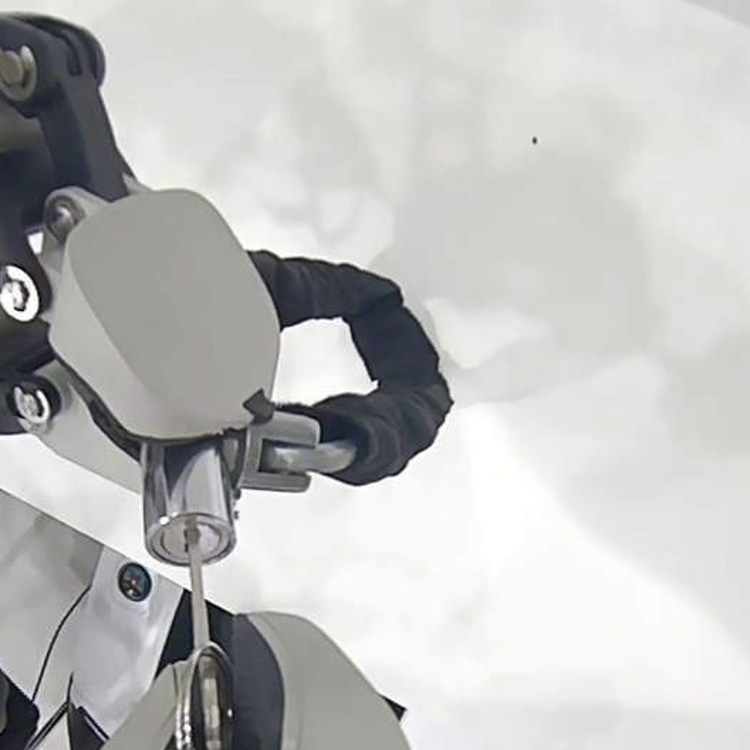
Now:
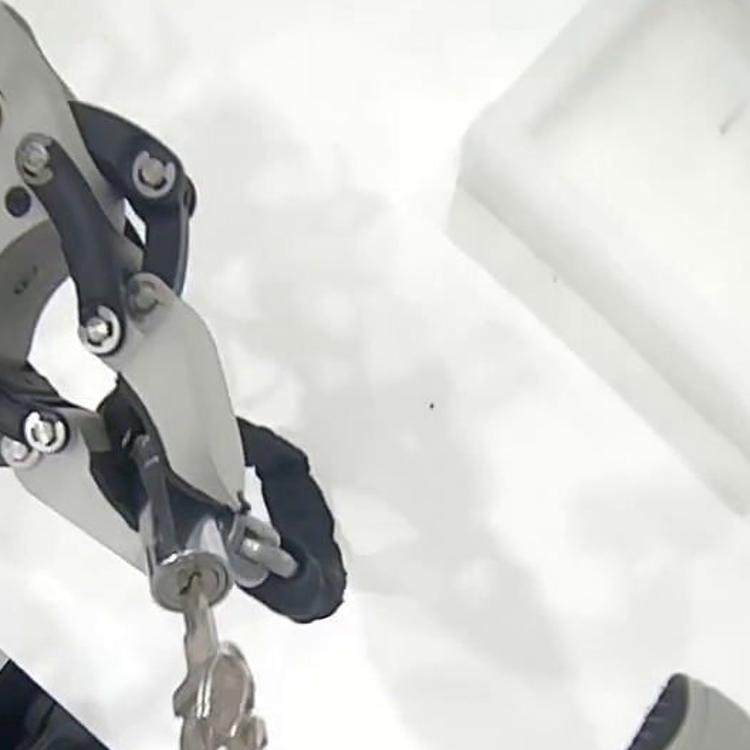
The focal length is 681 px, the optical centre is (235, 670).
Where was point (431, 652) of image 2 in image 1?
[608, 446]
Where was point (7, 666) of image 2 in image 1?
[184, 594]
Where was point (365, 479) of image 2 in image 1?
[478, 266]
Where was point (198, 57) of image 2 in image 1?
out of view
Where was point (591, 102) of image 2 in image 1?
out of view
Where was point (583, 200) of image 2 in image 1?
out of view
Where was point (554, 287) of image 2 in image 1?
out of view
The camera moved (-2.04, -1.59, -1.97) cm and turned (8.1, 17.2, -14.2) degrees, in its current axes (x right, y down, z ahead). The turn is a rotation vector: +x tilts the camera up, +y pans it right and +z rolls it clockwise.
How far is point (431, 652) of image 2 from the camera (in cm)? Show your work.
Match in image 1: (608, 446)
Lens distortion: too large to triangulate
Depth ≈ 41.7 cm
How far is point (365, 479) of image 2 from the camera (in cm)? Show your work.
Match in image 1: (478, 266)
Lens distortion: too large to triangulate
Depth ≈ 40.2 cm
